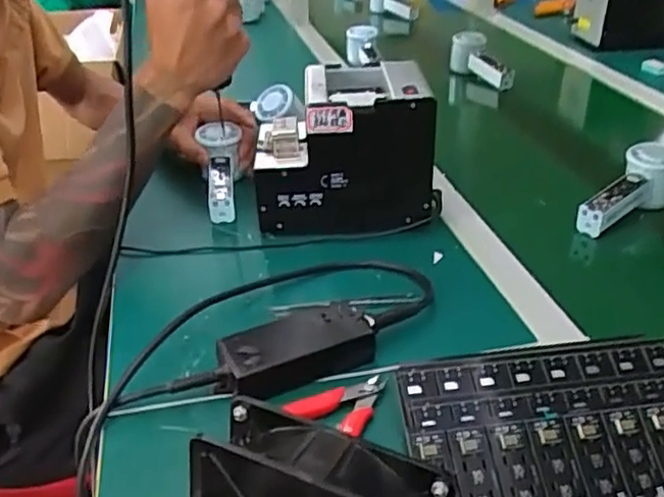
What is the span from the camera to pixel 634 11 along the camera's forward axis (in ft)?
4.249

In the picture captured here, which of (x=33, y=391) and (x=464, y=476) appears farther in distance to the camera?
(x=33, y=391)

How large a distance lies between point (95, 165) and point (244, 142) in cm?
22.1

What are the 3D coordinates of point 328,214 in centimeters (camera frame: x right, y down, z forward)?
(-0.3, -3.6, 69.7)

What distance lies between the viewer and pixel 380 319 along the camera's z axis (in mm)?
555

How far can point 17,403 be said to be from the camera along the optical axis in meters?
0.686

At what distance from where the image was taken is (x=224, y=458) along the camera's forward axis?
0.303 meters

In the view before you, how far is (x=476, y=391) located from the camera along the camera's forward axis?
17.33 inches

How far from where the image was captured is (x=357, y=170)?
0.673 meters

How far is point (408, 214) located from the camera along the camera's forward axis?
2.294 feet

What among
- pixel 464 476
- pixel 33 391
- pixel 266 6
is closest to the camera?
pixel 464 476

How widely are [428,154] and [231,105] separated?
0.259 meters

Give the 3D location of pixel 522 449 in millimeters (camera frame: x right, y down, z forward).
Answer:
(115, 121, 403)

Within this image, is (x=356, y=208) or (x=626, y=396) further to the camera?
(x=356, y=208)

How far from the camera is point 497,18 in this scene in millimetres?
1604

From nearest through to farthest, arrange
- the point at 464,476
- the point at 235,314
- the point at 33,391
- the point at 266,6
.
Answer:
1. the point at 464,476
2. the point at 235,314
3. the point at 33,391
4. the point at 266,6

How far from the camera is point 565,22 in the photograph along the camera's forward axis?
166.1cm

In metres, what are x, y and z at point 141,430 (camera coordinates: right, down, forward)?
(-0.138, 0.132, 0.482)

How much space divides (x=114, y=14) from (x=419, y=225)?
110.9 cm

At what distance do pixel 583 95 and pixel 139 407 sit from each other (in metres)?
1.266

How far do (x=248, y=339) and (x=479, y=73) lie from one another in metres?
0.849

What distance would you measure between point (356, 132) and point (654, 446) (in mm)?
380

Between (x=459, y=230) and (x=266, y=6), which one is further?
(x=266, y=6)
